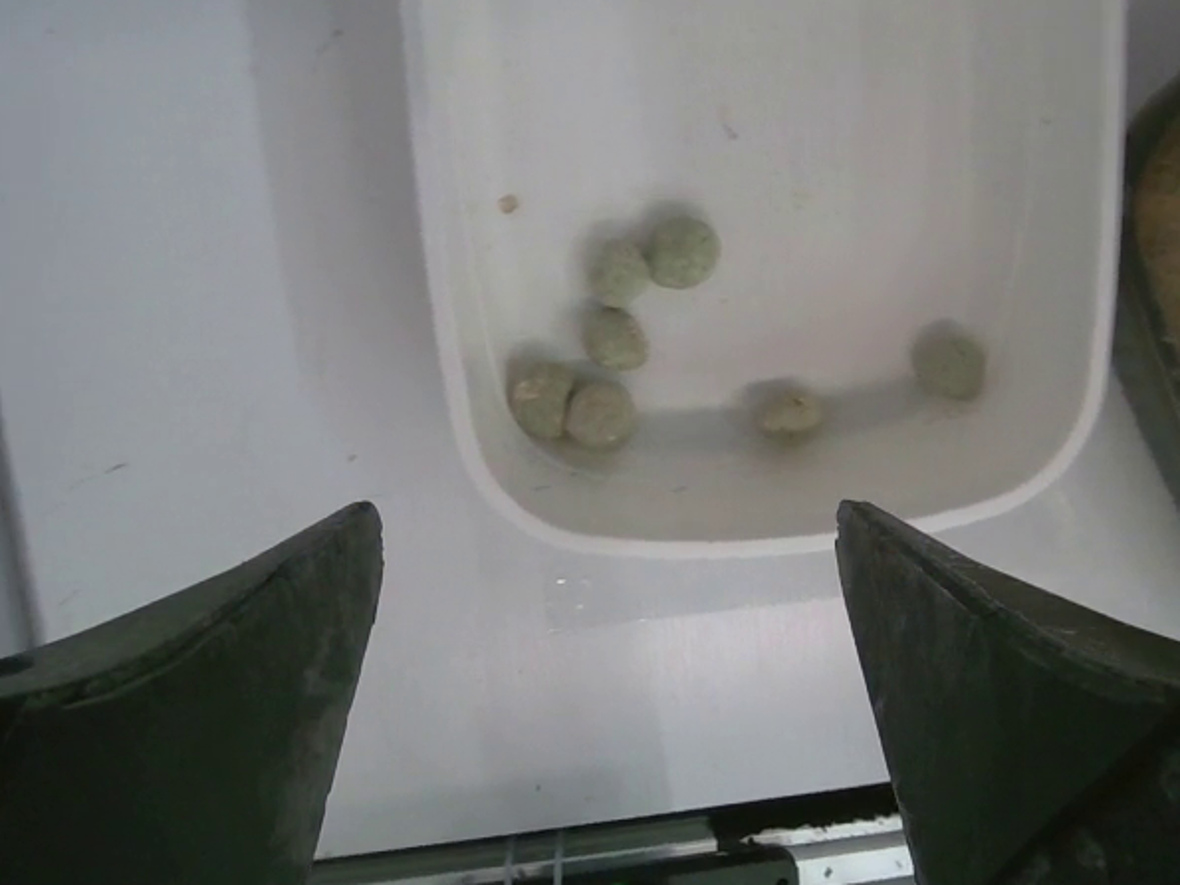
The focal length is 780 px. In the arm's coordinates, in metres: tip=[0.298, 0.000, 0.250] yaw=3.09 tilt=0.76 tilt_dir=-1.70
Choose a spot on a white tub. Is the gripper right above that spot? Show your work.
White tub: pixel (887, 120)
Where the gripper would land: (580, 411)
Offset right in the image ≈ 0.152 m
Offset up in the image ≈ 0.138 m
Image right, in the arm's axes = (cos(yaw), sin(yaw)) = (cos(3.09), sin(3.09)) = (-0.999, 0.052)
Image up, in the arm's axes = (-sin(yaw), cos(yaw)) = (-0.052, -0.999)
Move = offset right × image right + offset up × image up = 0.152 × (-0.999, 0.052) + 0.138 × (-0.052, -0.999) = (-0.159, -0.130) m
Target = tip + move = (0.298, 0.000) + (-0.159, -0.130) = (0.139, -0.130) m
Length of the move = √((-0.159)² + (-0.130)²) = 0.205 m
Lined up (within 0.02 m)? 0.205 ≥ 0.02, so no
